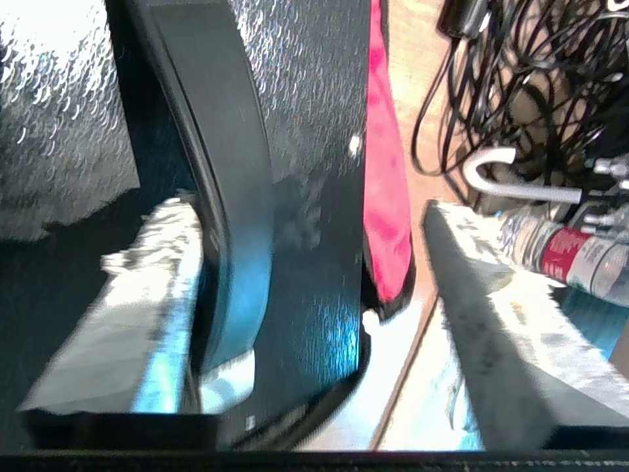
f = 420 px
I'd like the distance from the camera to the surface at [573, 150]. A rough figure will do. 71 cm
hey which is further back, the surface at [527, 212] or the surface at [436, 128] the surface at [527, 212]
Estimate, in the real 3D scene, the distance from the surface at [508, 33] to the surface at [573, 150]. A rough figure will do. 29 cm
